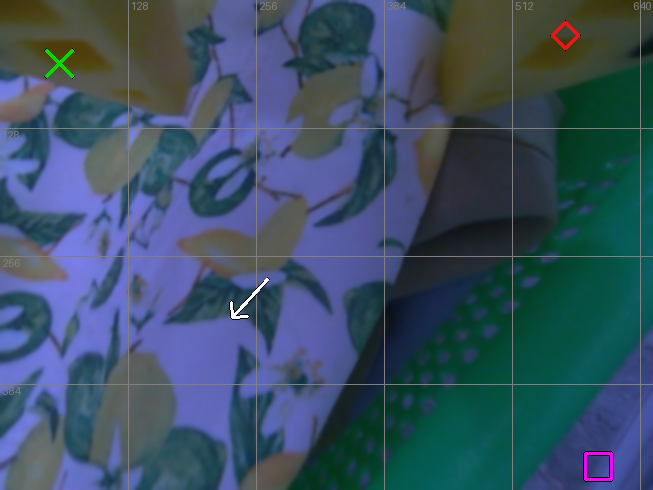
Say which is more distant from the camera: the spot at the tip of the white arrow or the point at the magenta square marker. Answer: The point at the magenta square marker is the more distant one.
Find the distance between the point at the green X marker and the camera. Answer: Approximately 68 millimetres.
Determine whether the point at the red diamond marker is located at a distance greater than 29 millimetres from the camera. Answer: yes
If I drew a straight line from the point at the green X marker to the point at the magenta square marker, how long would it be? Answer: Roughly 222 millimetres in a straight line.
